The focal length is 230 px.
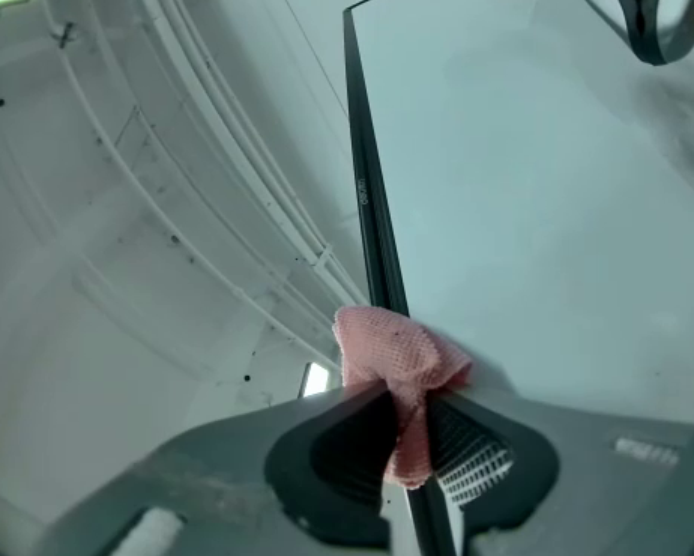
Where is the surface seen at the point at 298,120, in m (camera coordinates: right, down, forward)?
(-0.443, -1.243, 1.627)

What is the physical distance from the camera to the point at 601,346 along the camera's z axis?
68 millimetres

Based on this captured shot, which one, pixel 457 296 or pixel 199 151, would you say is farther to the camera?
pixel 199 151

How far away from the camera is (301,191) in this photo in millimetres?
2129

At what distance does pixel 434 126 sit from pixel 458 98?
0.035m

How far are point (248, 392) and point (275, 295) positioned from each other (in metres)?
1.002

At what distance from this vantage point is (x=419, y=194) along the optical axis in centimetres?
12.8

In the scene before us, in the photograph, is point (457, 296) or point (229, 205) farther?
point (229, 205)

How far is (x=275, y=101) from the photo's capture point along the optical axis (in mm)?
1538

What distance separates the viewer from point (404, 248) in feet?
0.412

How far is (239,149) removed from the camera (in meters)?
1.325

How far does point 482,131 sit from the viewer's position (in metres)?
0.115

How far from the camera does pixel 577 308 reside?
0.078 meters

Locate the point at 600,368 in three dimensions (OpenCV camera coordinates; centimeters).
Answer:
(12.1, 4.9, 6.6)

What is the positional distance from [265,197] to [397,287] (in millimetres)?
1611

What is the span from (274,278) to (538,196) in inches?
82.21

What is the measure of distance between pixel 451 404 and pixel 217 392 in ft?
7.418

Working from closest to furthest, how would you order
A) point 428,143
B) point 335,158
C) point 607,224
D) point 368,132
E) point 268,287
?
point 607,224 → point 428,143 → point 368,132 → point 335,158 → point 268,287

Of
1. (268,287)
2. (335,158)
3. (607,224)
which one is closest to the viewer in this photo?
(607,224)

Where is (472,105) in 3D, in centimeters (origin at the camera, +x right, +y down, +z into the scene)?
(8.4, -12.5, 12.1)

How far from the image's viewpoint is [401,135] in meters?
0.142

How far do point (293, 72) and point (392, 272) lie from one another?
198.4cm

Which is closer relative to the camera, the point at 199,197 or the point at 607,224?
the point at 607,224
